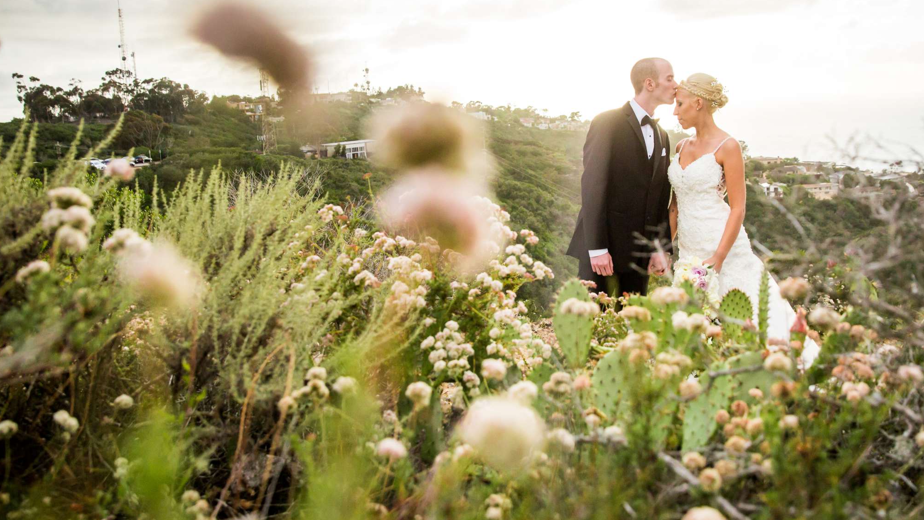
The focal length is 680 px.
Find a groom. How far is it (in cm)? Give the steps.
Position in the image: (625, 188)
Edges: (610, 292), (646, 60)
Apparent span = √((646 - 610)² + (292 - 60)²) = 235 px
Real span ≈ 104.4 cm
Distance = focal length × real span / apparent span = 680 × 104.4 / 235 = 302.1 cm
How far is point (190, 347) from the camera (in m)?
1.618
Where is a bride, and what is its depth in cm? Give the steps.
Position in the image: (708, 206)
Edges: (678, 84), (804, 365)
Apparent span = √((804 - 678)² + (365 - 84)²) = 308 px
Real span ≈ 130.9 cm
Distance = focal length × real span / apparent span = 680 × 130.9 / 308 = 289.0 cm
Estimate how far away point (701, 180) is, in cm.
285.6
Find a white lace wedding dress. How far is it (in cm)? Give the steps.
Position in the image: (708, 235)
Edges: (673, 157), (806, 365)
Apparent span = √((806 - 673)² + (365 - 157)²) = 247 px
Real span ≈ 105.0 cm
Distance = focal length × real span / apparent span = 680 × 105.0 / 247 = 289.1 cm
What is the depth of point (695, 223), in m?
2.898
